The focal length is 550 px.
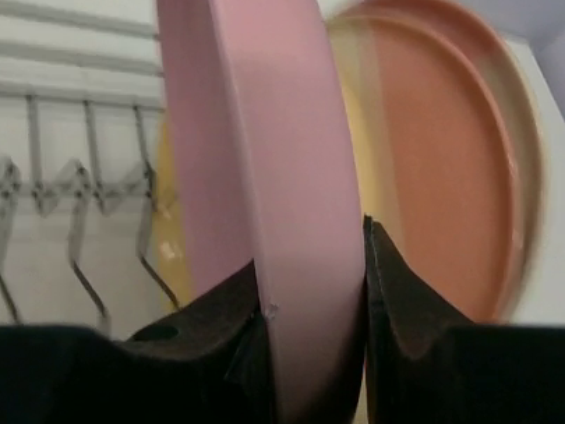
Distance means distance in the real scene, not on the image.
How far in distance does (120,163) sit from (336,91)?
283 millimetres

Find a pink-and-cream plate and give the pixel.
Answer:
[293, 112]

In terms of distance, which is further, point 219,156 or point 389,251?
point 219,156

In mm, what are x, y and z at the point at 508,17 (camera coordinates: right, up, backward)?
(293, 253, -666)

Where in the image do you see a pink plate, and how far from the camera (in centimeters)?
[251, 112], 8.5 centimeters

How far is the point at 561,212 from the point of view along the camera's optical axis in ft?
1.96

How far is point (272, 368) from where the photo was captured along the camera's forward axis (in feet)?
0.25

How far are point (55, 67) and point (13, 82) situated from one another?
28 millimetres

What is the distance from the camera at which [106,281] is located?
32.7cm

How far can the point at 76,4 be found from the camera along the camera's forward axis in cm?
38.7

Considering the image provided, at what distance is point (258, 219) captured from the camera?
85 millimetres

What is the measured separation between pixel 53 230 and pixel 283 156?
0.27 m

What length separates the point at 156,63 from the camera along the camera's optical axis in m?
0.40

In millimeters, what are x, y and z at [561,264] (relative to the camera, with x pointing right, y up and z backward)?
(297, -57, -559)

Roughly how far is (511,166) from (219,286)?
150 mm

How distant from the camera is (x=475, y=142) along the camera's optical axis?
0.729 ft

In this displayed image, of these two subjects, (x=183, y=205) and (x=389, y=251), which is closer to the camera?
(x=389, y=251)

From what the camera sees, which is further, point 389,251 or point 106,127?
point 106,127

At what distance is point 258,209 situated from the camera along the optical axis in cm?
8.5
